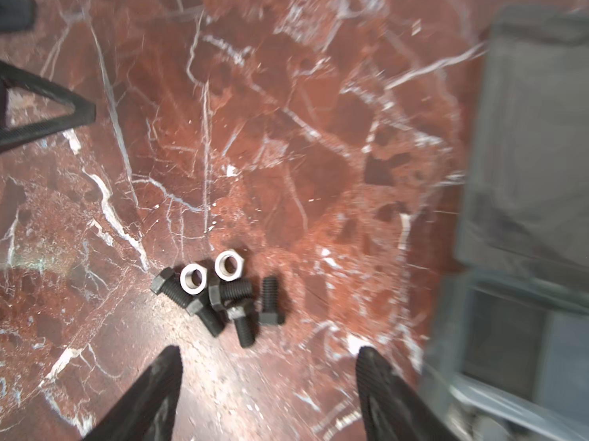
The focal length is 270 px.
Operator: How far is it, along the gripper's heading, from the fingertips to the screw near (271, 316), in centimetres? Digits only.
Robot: 8
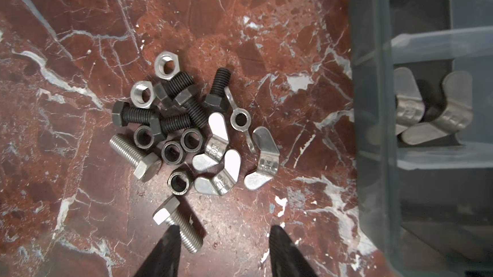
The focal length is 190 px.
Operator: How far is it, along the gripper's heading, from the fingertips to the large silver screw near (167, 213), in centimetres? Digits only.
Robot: 5
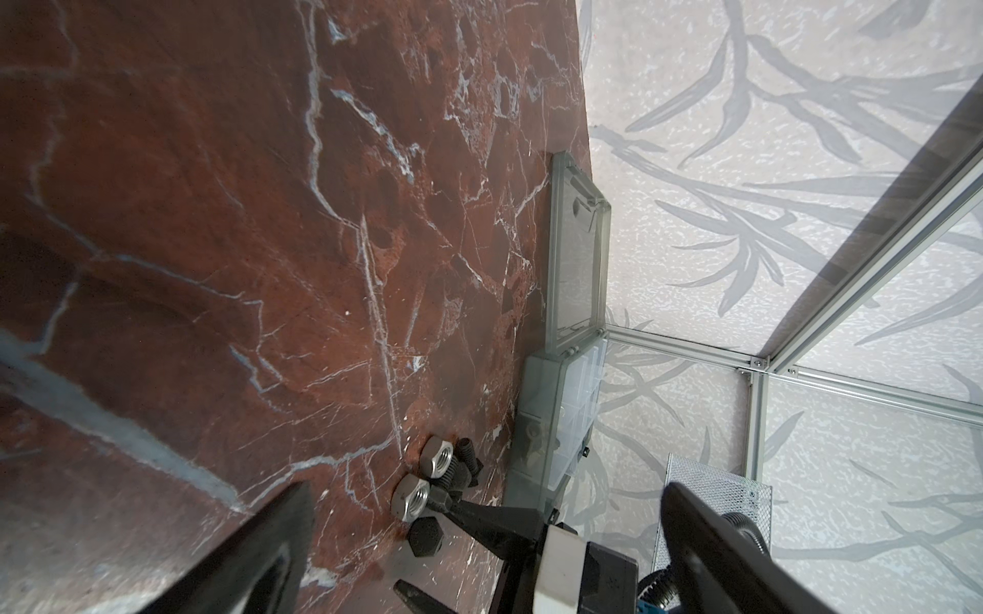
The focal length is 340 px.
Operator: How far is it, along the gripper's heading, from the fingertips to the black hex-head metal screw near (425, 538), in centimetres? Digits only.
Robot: 8
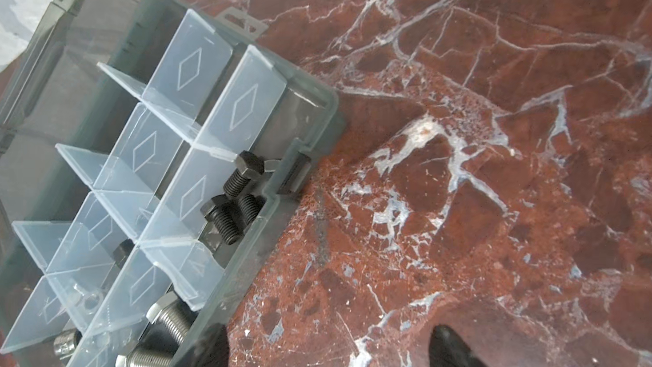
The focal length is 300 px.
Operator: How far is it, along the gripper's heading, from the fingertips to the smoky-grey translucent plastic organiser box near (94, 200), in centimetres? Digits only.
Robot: 13
